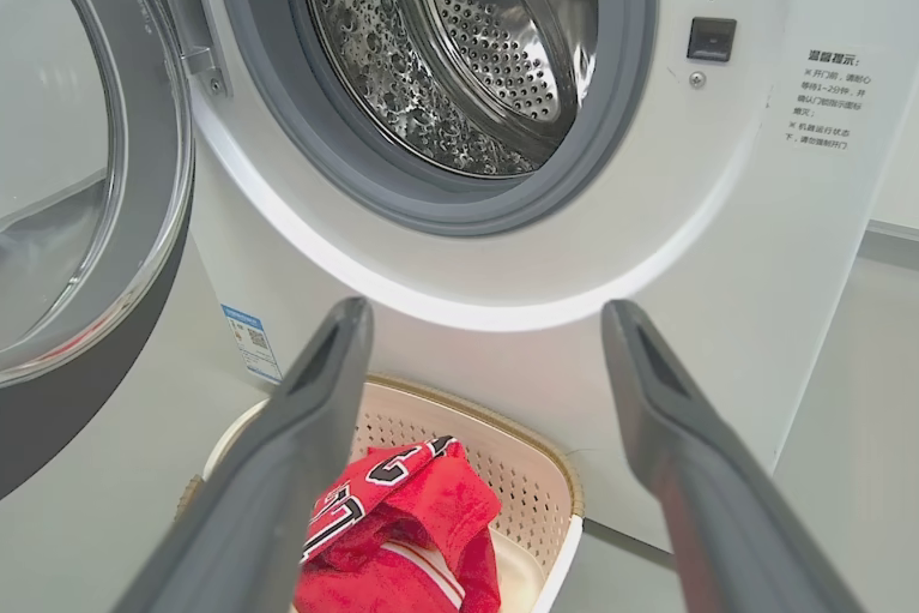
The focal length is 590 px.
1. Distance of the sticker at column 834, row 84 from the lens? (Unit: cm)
26.1 centimetres
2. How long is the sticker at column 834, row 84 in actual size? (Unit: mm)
45 millimetres
